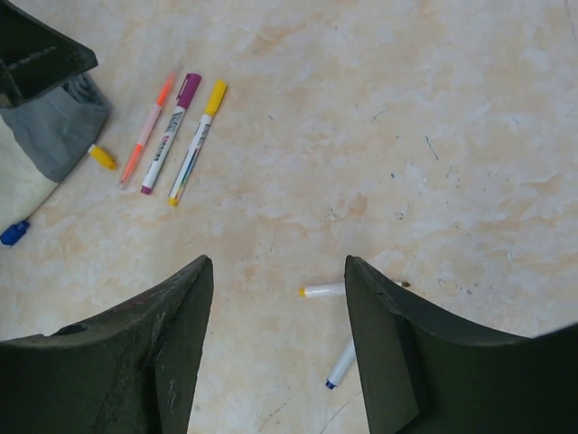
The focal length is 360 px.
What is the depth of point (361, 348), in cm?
12.1
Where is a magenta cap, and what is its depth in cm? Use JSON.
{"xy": [191, 81], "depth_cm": 37.7}
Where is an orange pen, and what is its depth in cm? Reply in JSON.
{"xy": [155, 112], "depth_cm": 38.7}
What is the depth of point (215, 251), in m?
0.333
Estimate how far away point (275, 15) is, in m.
0.376
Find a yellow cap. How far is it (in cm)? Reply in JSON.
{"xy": [219, 88], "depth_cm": 36.4}
